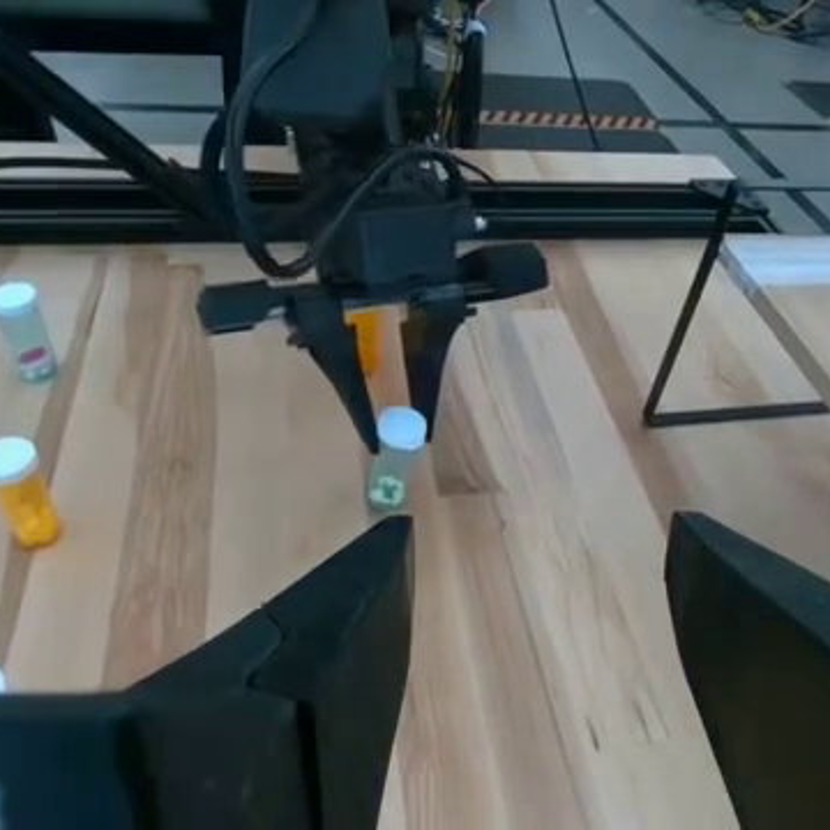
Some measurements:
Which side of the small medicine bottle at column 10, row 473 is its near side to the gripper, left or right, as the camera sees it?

Right

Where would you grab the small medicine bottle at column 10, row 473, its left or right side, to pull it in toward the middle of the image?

Right

